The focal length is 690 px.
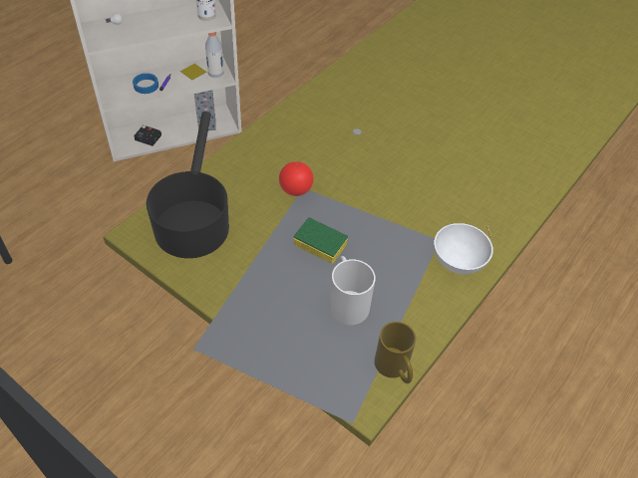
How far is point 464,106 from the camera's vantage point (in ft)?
5.984

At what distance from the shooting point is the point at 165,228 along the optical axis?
4.597 feet

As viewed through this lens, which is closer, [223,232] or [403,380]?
[403,380]

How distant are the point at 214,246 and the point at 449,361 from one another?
1106 mm

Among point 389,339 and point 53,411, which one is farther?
point 53,411

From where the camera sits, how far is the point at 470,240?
151.4 centimetres

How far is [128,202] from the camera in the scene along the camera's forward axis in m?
2.650

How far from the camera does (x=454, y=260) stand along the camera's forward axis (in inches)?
58.90

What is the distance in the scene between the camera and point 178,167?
2777mm

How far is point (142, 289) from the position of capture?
7.891 feet

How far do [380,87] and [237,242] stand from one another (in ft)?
2.118

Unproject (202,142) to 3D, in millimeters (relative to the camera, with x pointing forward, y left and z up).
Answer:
(1542, 261, 216)

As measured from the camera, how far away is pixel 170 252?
1469 mm

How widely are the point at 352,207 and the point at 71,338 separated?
120.0 centimetres

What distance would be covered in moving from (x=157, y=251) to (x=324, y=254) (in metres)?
0.361

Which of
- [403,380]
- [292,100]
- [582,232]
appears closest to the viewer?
[403,380]

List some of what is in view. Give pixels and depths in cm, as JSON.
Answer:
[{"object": "mug", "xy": [396, 342], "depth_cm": 133.5}, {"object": "bowl", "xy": [463, 248], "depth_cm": 151.7}, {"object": "sponge", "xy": [320, 240], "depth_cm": 147.9}, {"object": "pot", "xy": [189, 207], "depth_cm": 155.7}]

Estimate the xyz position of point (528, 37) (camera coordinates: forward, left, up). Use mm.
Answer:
(2030, -620, 596)
